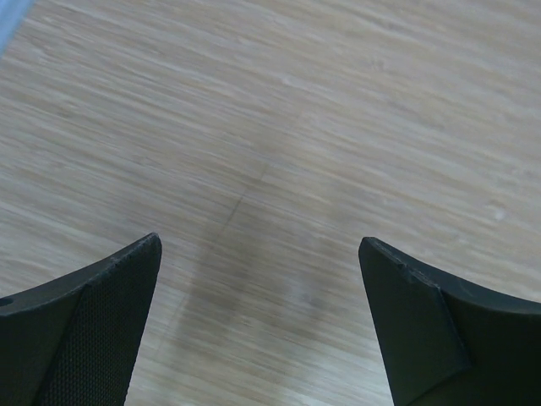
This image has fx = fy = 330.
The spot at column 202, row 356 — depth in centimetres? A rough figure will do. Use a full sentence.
Relative to the camera, the spot at column 202, row 356 sits at a depth of 18 cm.
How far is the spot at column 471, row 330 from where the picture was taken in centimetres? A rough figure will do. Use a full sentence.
By my estimate, the spot at column 471, row 330 is 7 cm from the camera.
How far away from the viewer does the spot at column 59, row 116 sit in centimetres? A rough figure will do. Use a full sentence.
The estimated depth of the spot at column 59, row 116 from the camera is 21 cm.
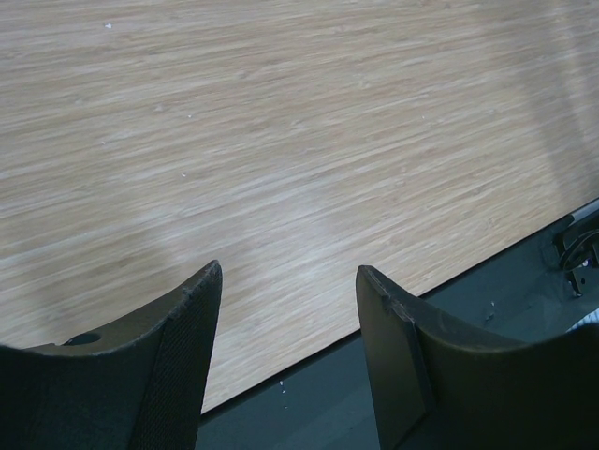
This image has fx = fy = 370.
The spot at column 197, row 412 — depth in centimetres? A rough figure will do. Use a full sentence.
Relative to the camera, the spot at column 197, row 412 sits at a depth of 11 cm.
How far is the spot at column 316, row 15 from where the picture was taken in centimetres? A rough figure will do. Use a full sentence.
By my estimate, the spot at column 316, row 15 is 30 cm from the camera.
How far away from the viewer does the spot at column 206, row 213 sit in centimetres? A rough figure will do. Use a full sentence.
The estimated depth of the spot at column 206, row 213 from the camera is 26 cm.
